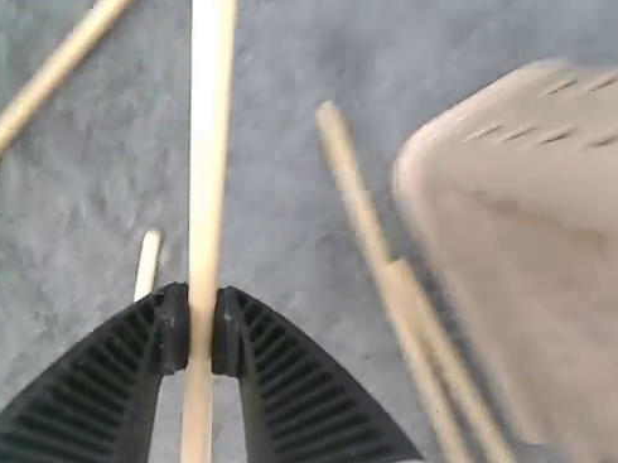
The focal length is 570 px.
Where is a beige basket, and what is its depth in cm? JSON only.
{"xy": [516, 186], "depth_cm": 13.8}
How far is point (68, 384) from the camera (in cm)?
9.7
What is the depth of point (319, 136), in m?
0.194
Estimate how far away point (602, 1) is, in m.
0.194
